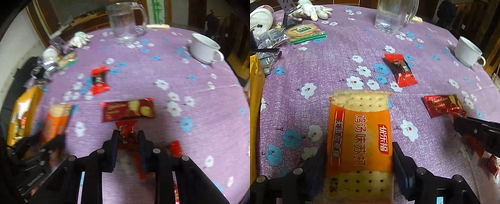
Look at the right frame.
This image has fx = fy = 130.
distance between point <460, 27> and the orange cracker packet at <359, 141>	3576 millimetres
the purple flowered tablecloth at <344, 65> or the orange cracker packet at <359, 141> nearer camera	the orange cracker packet
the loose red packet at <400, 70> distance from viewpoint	200 millimetres
